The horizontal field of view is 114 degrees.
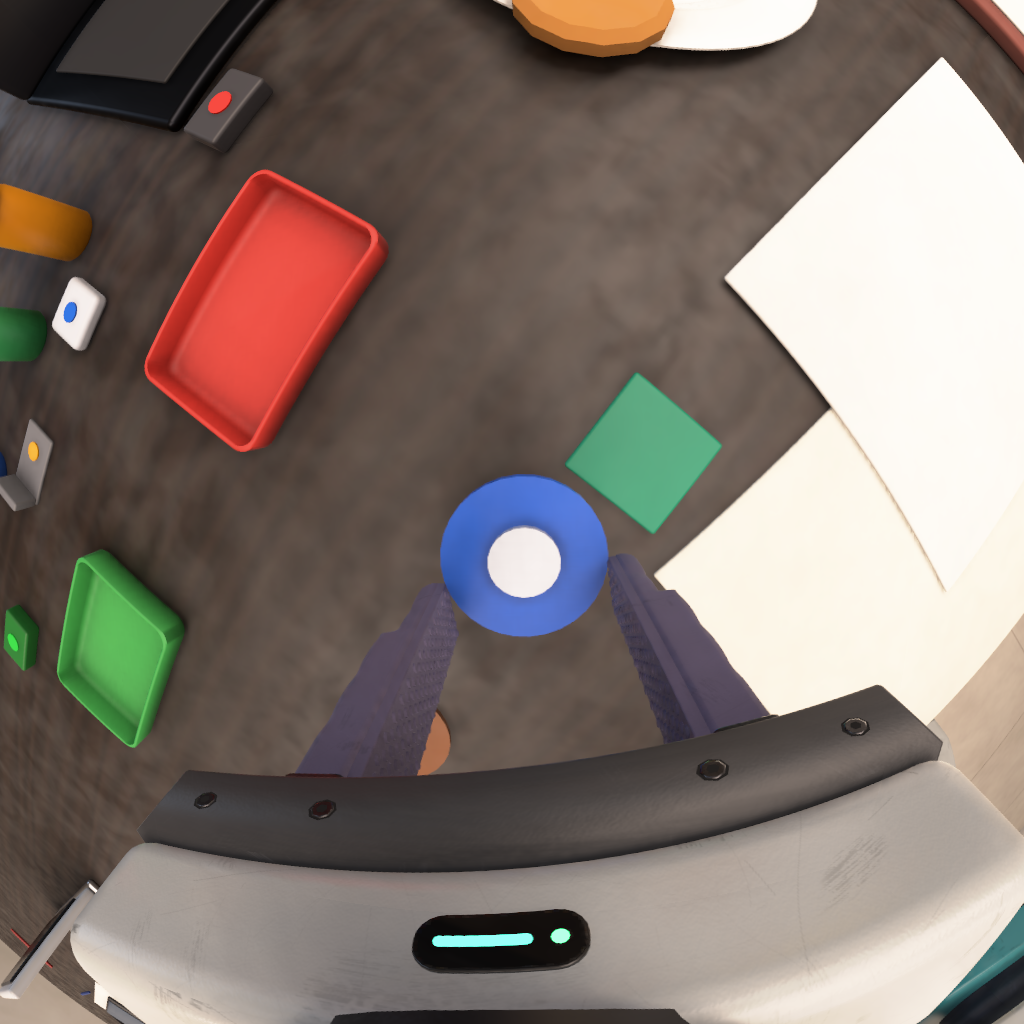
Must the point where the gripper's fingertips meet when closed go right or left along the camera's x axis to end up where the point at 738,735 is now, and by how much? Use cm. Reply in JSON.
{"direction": "right", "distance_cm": 2.7}

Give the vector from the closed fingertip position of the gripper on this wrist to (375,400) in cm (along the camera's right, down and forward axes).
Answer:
(-7.7, -9.1, 4.6)

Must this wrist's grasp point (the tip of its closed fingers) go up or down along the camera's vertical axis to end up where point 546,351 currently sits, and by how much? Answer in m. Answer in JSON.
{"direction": "up", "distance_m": 0.114}

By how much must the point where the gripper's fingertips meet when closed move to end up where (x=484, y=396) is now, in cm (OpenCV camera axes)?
(-2.1, -9.2, 4.5)

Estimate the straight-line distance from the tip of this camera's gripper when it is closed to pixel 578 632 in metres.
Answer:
0.081

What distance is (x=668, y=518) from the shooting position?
260 mm

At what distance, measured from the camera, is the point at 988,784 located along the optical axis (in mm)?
1215

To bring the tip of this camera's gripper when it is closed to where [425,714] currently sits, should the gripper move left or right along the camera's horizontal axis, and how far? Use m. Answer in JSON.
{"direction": "left", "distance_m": 0.033}

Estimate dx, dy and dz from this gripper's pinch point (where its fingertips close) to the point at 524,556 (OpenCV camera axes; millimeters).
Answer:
(-3, -17, -11)

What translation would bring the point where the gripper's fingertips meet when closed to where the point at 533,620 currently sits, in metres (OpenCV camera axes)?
(0.001, 0.010, -0.001)

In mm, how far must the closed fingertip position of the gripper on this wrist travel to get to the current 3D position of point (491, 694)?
108

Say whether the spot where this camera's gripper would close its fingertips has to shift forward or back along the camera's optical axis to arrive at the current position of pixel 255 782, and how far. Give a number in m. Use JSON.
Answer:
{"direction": "back", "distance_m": 0.132}

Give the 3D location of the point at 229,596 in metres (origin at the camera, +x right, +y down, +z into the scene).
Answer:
(-0.172, 0.052, 0.278)

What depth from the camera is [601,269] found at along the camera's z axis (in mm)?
235

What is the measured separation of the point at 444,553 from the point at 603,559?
0.205 ft

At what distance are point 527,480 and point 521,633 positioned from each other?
0.207 ft

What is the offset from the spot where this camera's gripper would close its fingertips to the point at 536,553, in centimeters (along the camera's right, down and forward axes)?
(0.2, -1.9, -1.1)

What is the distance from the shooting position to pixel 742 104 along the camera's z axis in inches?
8.20

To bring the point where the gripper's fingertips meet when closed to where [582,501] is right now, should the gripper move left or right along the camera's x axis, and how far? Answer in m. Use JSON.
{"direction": "right", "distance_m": 0.019}

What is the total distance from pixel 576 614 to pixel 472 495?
2.50 inches
